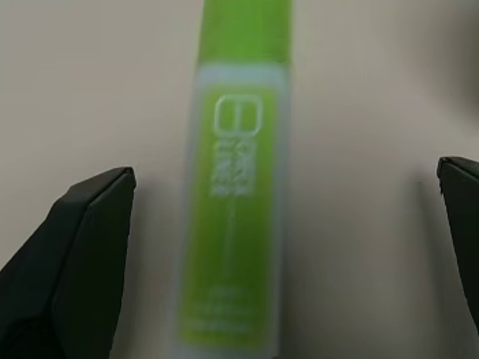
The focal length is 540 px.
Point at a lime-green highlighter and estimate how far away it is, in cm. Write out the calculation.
Pixel: (236, 160)
Endpoints: (188, 170), (285, 176)
Span in pixels = √((285 − 188)² + (176 − 170)²) = 97 px
Physical span ≈ 2.4 cm
Distance from the camera = focal length × physical span ÷ span in pixels = 540 × 2.4 ÷ 97 = 13.4 cm
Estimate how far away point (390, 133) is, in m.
0.140
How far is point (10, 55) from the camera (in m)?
0.155
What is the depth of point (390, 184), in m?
0.134
